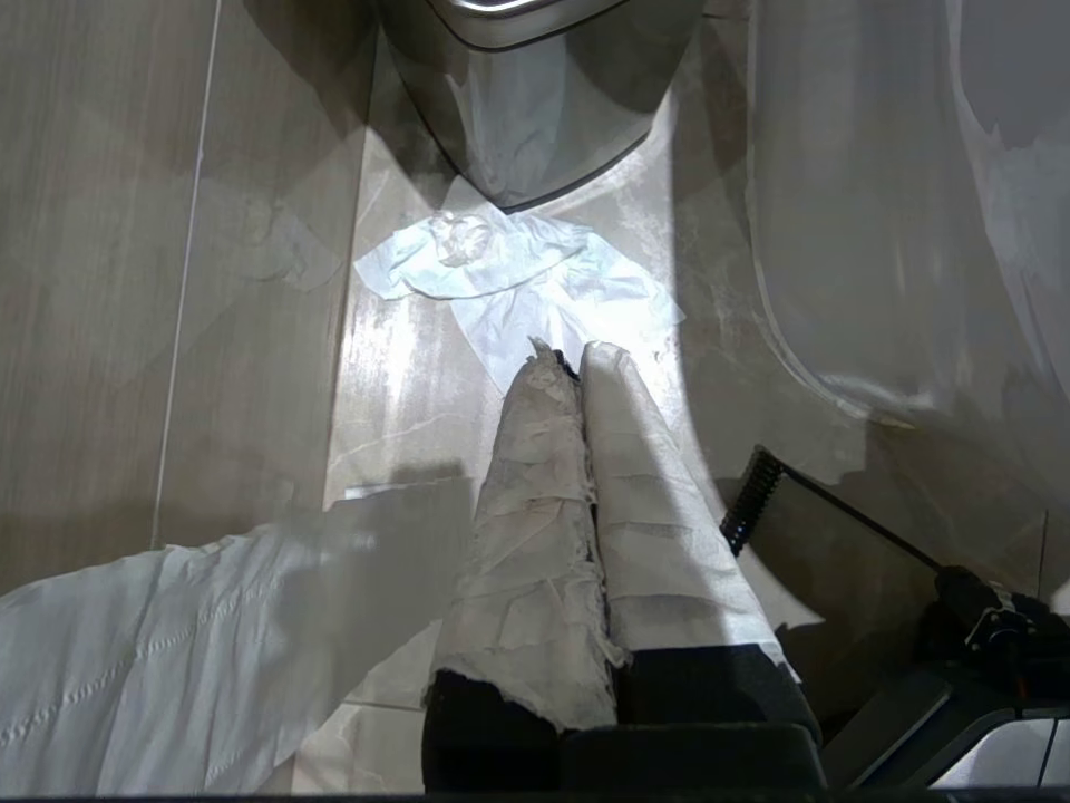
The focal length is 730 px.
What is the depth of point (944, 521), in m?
0.634
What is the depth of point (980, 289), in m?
0.297
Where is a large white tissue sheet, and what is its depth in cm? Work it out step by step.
Position in the image: (532, 277)
Endpoints: (474, 349), (571, 223)
Size in the image = √((571 - 474)² + (349 - 223)²) = 159 px
Actual size ≈ 13.6 cm
Depth = focal length × actual size / size in the image = 730 × 13.6 / 159 = 62.4 cm
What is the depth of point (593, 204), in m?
0.638
